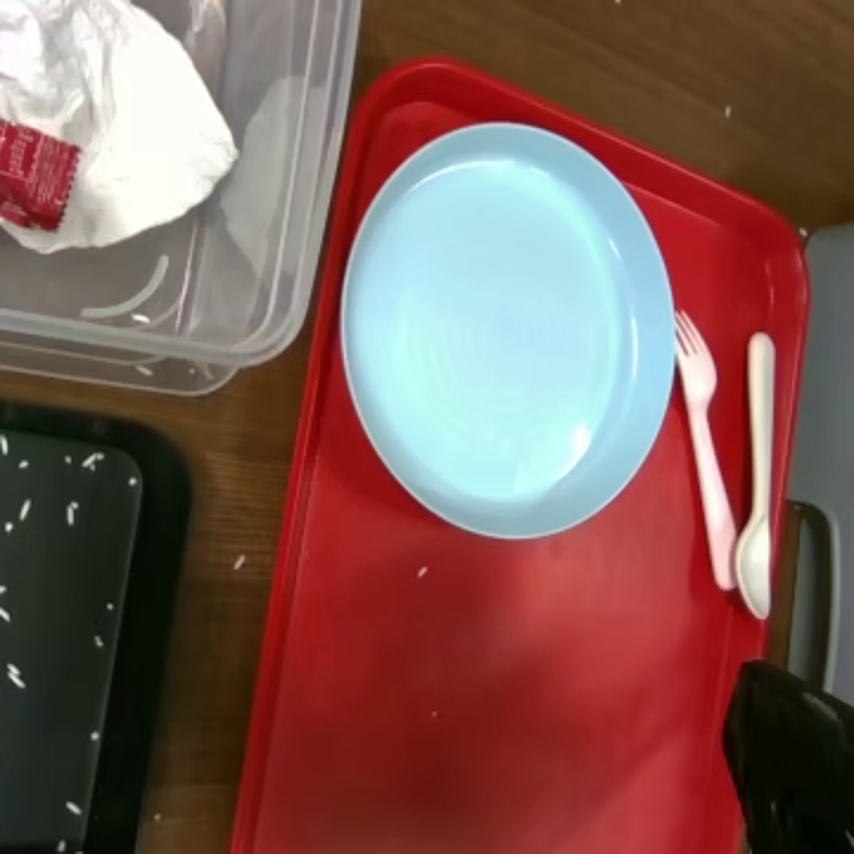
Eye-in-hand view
[INFO] the light blue plate at pixel (508, 307) left/right from fingers (millimeters; use signs: + is right): 71
[INFO] the fork at pixel (698, 368) offset from gripper (L/R) (millimeters; use signs: + is right): 180
[INFO] tool tip to the fork at pixel (698, 368) along axis (millimeters): 311
[INFO] required lateral move for the spoon at pixel (750, 558): right
[INFO] TCP approach distance the light blue plate at pixel (508, 307) (millimeters): 282
[INFO] the spoon at pixel (750, 558) forward distance from tips along the tool axis (millimeters): 277
